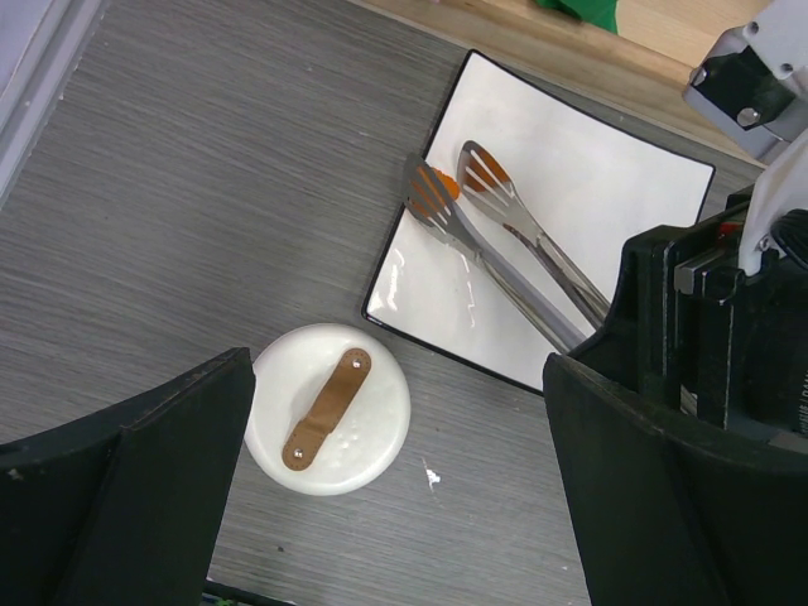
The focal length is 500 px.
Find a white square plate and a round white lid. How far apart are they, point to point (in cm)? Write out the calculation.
White square plate: at (607, 177), depth ≈ 37.3 cm
Round white lid: at (328, 408), depth ≈ 28.5 cm
Offset across the image ≈ 25.2 cm
Depth offset = 37.3 - 28.5 = 8.8 cm
Straight-line distance = sqrt(offset across the image^2 + depth offset^2) = sqrt(25.2^2 + 8.8^2) = 26.7 cm
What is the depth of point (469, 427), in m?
0.34
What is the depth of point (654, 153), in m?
0.38
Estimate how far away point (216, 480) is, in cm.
11.9
